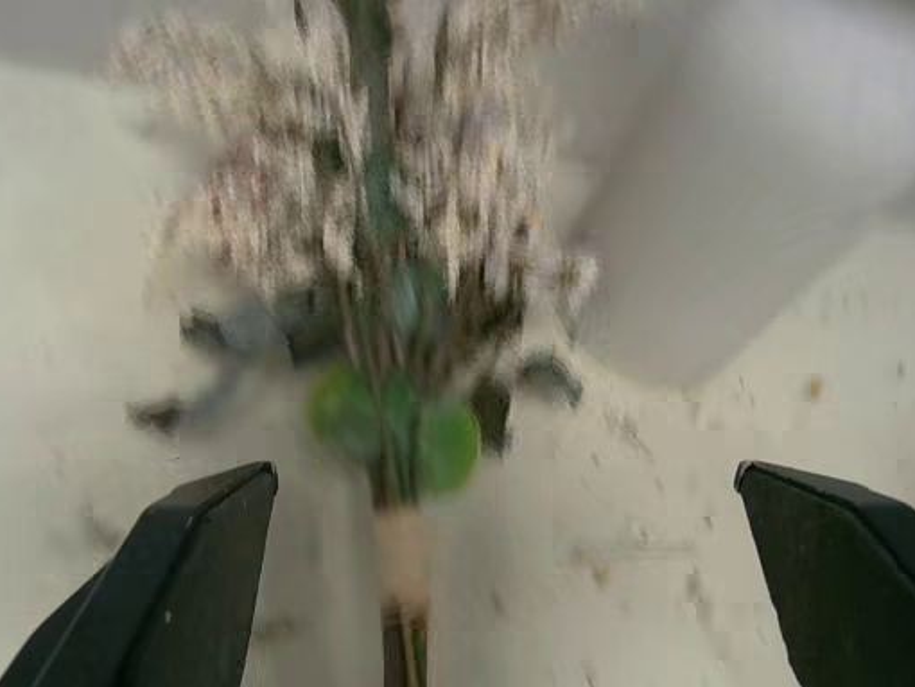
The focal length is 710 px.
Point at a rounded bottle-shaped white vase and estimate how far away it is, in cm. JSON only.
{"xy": [799, 112], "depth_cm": 17.7}
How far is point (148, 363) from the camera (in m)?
0.202
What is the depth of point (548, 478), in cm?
22.6
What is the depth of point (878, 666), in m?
0.073
